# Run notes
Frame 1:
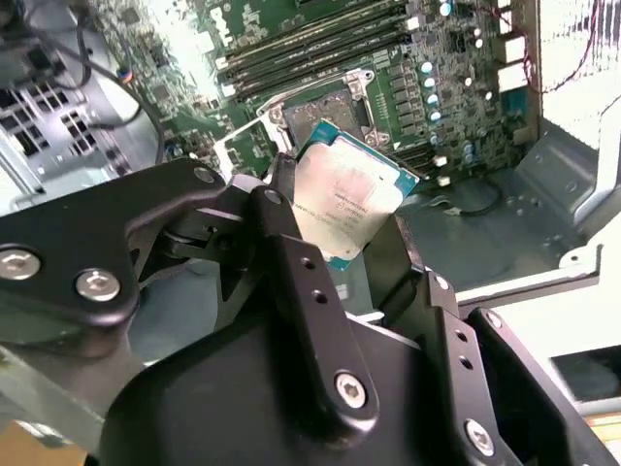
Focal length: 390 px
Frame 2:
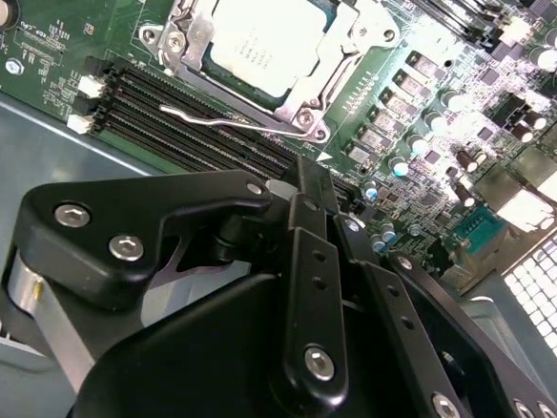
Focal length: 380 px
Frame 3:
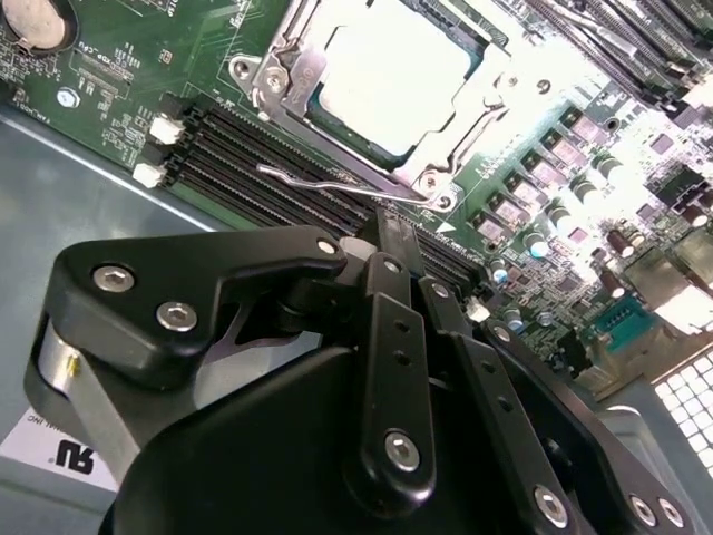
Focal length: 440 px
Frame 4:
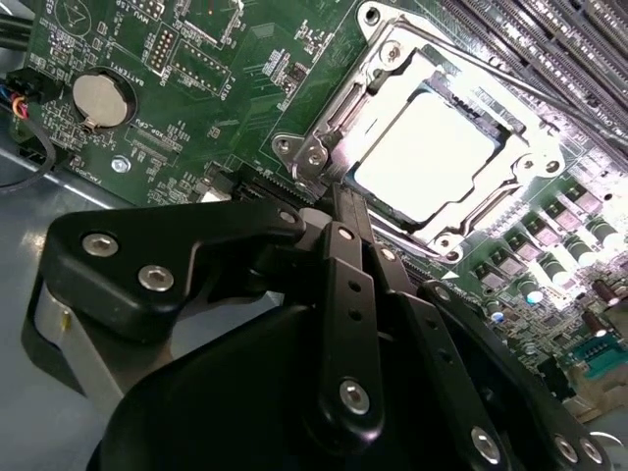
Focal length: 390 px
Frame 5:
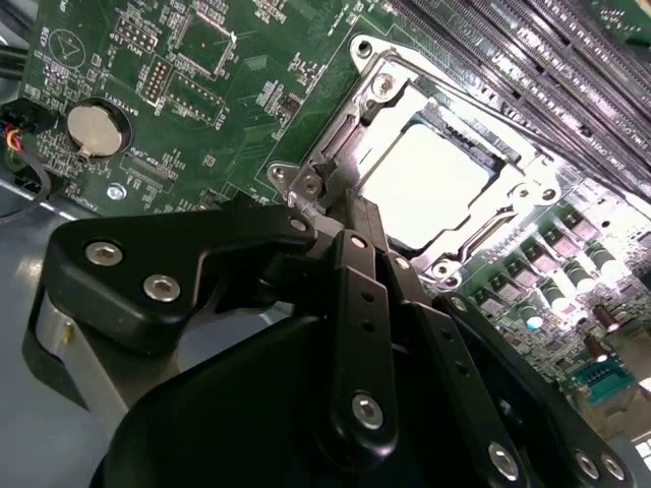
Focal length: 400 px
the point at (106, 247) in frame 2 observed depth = 2.8 inches
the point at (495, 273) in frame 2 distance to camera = 8.0 inches
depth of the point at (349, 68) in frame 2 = 6.9 inches
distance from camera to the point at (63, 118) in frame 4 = 6.1 inches
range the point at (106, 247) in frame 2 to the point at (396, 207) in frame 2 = 7.1 inches
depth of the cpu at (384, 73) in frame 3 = 6.0 inches
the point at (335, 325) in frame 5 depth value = 3.2 inches
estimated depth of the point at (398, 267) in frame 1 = 5.4 inches
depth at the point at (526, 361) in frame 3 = 4.5 inches
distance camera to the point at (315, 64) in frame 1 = 12.1 inches
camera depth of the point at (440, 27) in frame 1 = 11.5 inches
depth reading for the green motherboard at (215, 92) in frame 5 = 5.8 inches
